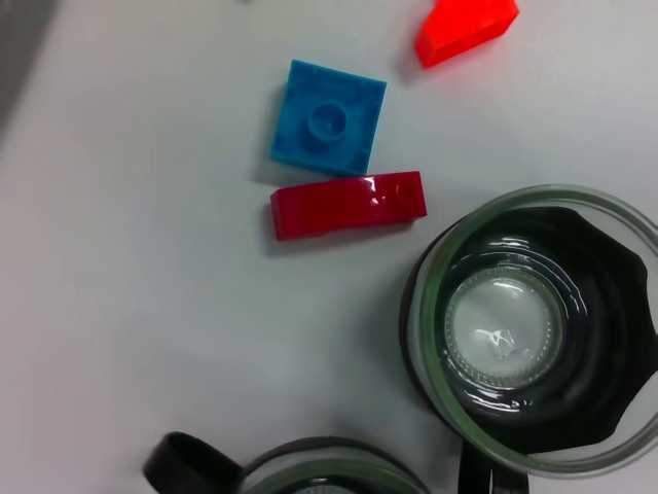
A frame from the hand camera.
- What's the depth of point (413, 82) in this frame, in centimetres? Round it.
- 22 cm
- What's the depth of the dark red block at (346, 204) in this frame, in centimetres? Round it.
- 20 cm
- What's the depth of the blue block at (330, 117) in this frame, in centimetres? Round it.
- 21 cm
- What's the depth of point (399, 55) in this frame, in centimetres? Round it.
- 22 cm
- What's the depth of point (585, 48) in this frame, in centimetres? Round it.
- 22 cm
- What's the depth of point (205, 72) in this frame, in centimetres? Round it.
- 22 cm
